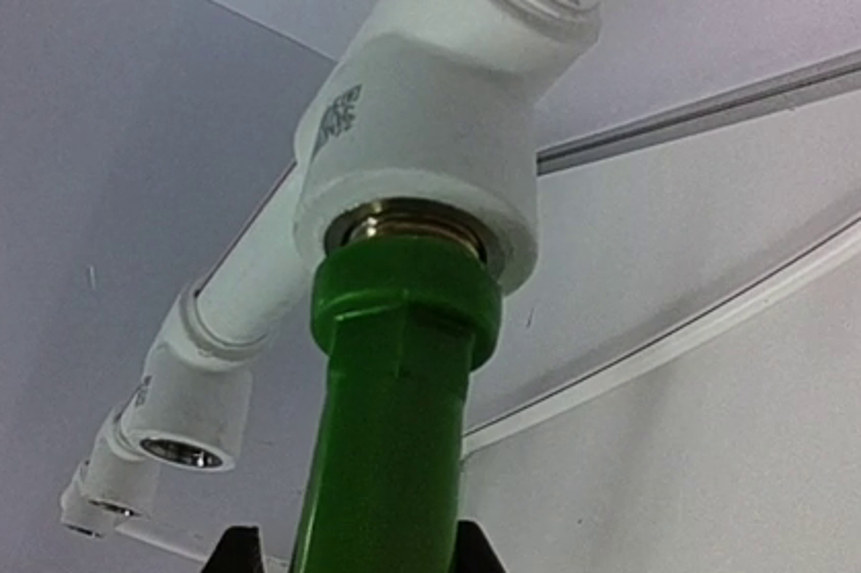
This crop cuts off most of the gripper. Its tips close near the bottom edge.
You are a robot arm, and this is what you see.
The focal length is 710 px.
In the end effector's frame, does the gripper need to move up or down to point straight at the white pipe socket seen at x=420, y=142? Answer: up
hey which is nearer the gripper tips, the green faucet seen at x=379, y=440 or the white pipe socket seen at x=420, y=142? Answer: green faucet
